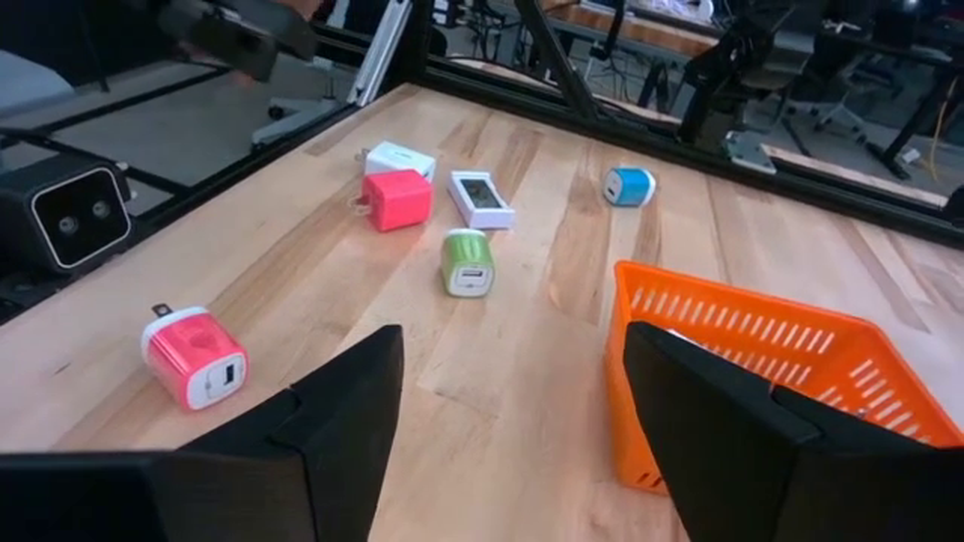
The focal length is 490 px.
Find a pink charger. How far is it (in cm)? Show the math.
Position in the image: (396, 190)
Edges: (367, 204), (431, 196)
Size in pixels = sqrt((431 - 367)^2 + (204 - 196)^2) = 64 px
True size: about 4.5 cm
Distance = focal length * true size / size in pixels = 490 * 4.5 / 64 = 34.5 cm
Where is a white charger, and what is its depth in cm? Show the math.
Position in the image: (389, 157)
Edges: (365, 157), (434, 164)
Size in pixels = sqrt((434 - 365)^2 + (164 - 157)^2) = 69 px
True size: about 5.5 cm
Distance = focal length * true size / size in pixels = 490 * 5.5 / 69 = 39.1 cm
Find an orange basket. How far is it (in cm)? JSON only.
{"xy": [818, 351], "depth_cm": 28.3}
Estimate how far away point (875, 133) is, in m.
3.532
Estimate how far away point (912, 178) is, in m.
3.057
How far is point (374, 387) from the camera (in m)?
0.084
